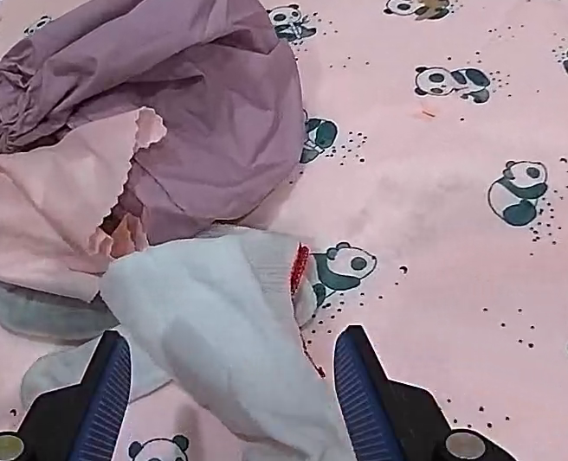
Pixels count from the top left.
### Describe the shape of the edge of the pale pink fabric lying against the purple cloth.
The edge is zigzag, with small scalloped teeth along it.

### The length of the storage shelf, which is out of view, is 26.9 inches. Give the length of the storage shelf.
26.9 inches

### The white rag at (x=229, y=327) is it farther from camera than the pink scrap at (x=48, y=224)? (Y/N)
N

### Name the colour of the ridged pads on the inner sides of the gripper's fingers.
Blue

### Can you tell if the purple scrap at (x=193, y=86) is more than 100 mm away from the camera? (Y/N)
Y

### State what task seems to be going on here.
A gripper seems to be picking up or sorting pieces of fabric or clothing.

